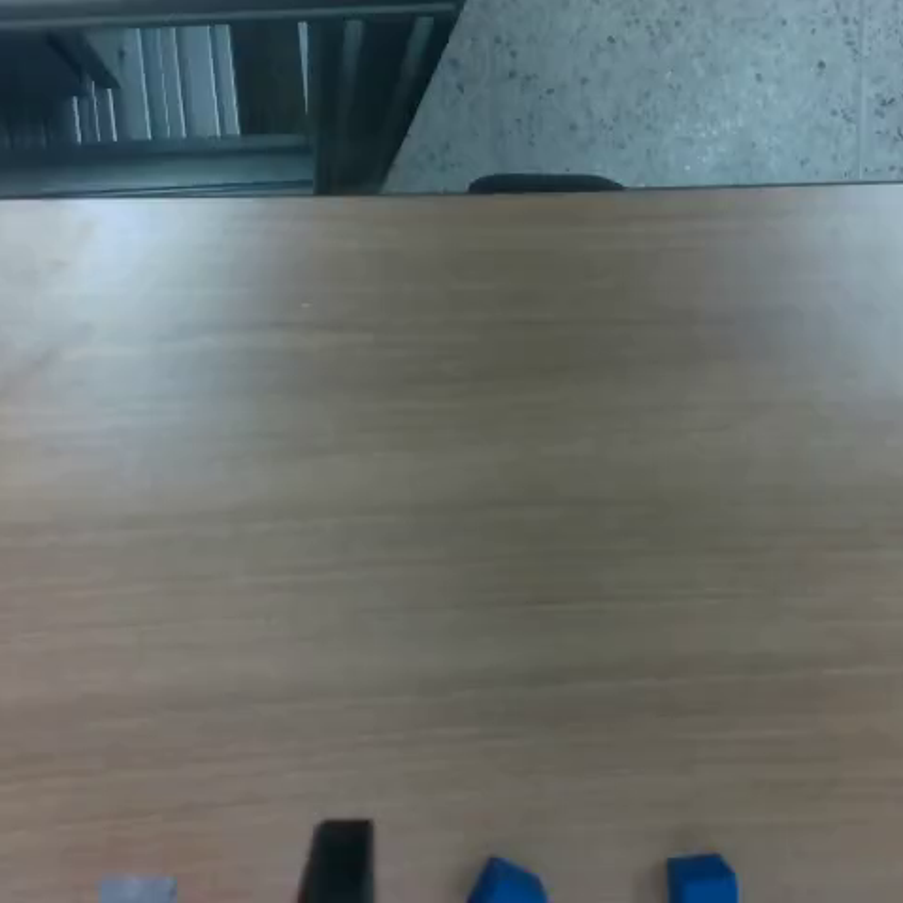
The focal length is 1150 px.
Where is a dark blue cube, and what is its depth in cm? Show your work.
Location: (704, 870)
Opposite edges: (668, 878), (734, 878)
Span in pixels = 734 − 668 = 66 px
Real span ≈ 3.0 cm
Distance = focal length × real span ÷ span in pixels = 1150 × 3.0 ÷ 66 = 52.3 cm
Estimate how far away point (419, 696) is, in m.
0.516
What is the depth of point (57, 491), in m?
0.488
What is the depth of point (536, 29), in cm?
118.3
